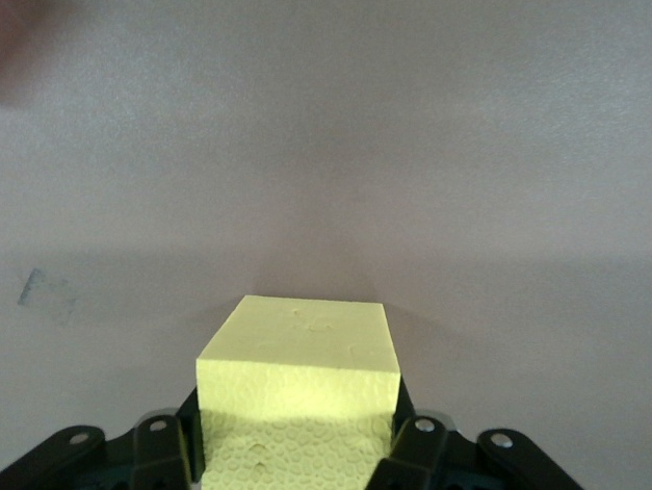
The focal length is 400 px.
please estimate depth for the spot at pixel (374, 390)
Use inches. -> 4.5
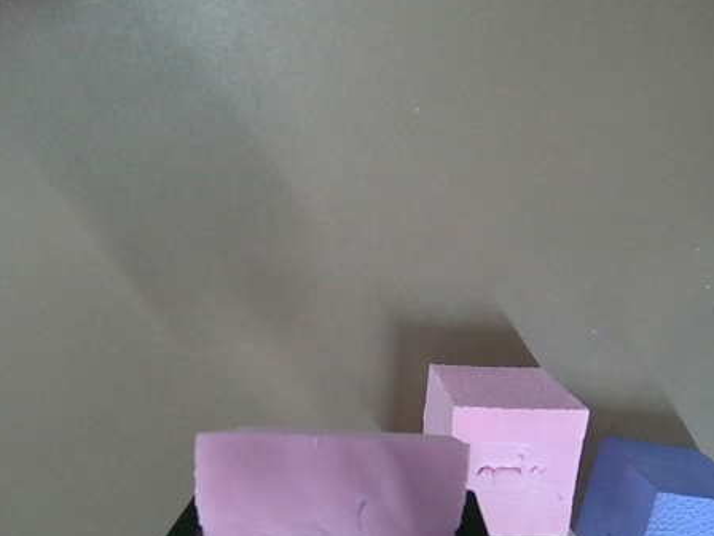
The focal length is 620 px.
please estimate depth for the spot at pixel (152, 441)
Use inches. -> 12.4
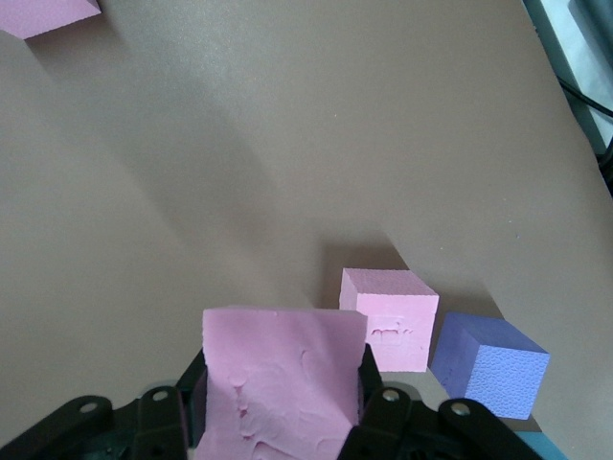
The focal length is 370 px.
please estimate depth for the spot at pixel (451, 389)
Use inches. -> 12.1
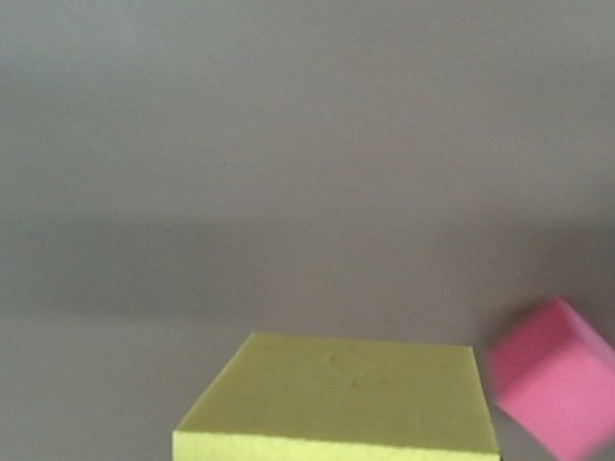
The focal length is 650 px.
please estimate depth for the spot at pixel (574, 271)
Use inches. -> 14.9
